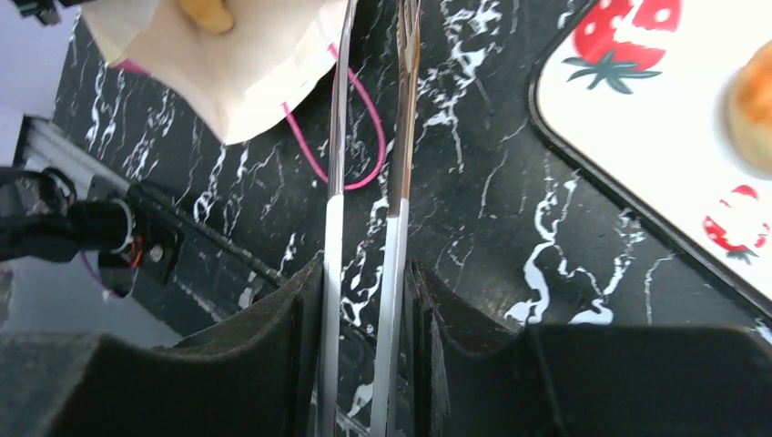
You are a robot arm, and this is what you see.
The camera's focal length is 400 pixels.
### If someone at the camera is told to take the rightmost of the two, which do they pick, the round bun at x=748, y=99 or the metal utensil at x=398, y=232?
The round bun.

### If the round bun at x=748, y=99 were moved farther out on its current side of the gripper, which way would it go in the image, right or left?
Right.

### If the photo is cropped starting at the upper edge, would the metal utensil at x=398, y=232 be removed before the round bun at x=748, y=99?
No.

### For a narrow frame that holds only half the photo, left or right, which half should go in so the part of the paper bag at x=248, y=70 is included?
Left.

